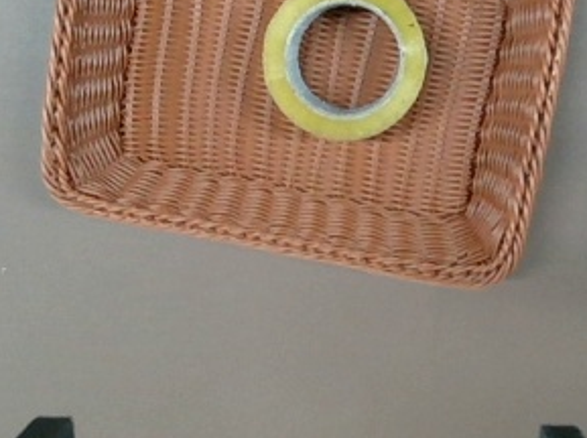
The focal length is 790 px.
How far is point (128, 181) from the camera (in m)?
0.585
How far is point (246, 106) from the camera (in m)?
0.600
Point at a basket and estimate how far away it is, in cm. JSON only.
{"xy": [169, 136], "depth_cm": 60.6}
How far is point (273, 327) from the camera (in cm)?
62.7
